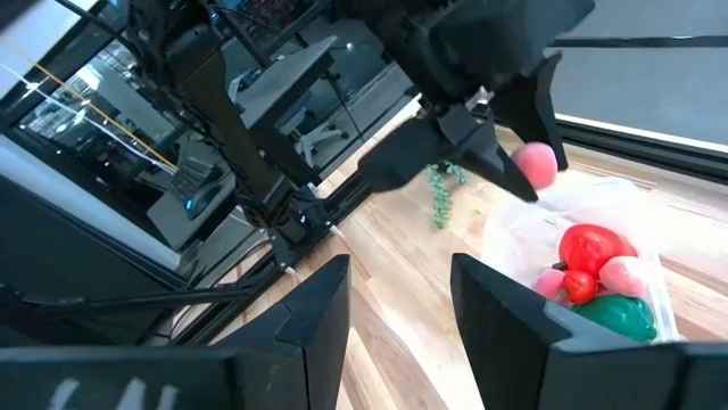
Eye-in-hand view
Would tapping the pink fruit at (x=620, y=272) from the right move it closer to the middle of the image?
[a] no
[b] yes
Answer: b
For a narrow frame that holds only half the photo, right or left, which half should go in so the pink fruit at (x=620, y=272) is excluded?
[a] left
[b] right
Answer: a
